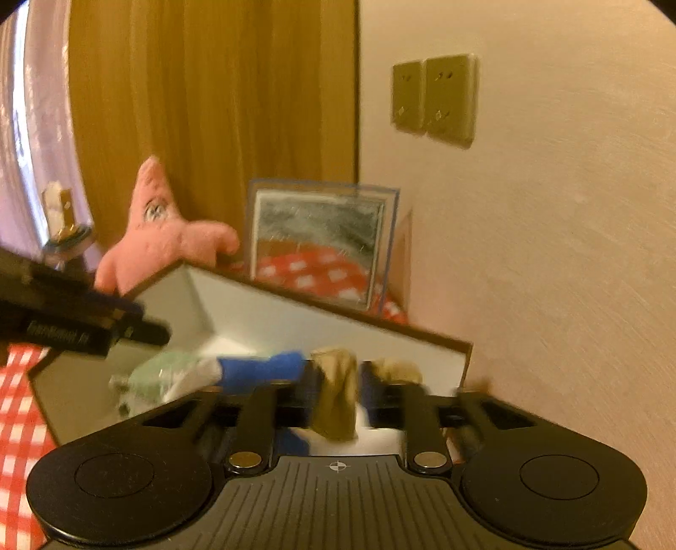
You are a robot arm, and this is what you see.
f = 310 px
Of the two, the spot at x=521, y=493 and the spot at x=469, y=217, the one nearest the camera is the spot at x=521, y=493.
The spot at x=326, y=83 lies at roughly 17.5 inches from the camera.
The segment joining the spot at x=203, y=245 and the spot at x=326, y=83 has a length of 12.9 inches.
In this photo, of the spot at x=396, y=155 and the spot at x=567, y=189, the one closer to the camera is the spot at x=567, y=189.
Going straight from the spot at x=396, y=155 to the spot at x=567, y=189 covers 10.9 inches.
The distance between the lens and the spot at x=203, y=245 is 17.3 inches.
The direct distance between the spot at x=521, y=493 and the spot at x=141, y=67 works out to 23.6 inches.
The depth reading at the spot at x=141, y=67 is 13.3 inches.
